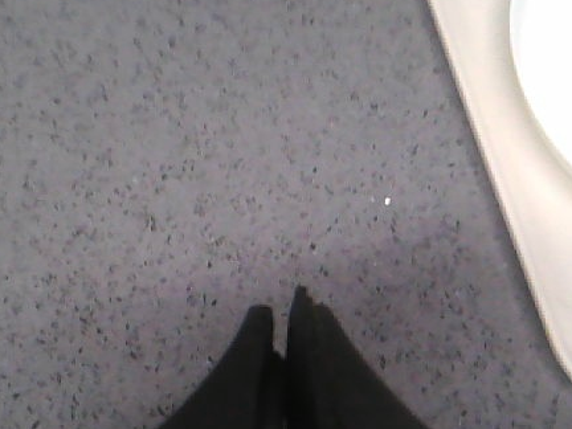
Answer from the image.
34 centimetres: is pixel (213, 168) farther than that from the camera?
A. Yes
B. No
B.
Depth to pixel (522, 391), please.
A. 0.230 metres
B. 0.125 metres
A.
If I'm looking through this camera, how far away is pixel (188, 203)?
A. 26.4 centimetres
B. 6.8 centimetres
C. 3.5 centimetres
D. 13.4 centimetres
A.
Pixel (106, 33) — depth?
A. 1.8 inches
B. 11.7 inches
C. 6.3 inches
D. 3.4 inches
B.
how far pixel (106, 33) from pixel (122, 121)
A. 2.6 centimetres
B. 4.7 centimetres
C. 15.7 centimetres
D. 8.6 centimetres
B.
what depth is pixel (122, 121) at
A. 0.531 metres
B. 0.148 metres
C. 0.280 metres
C.
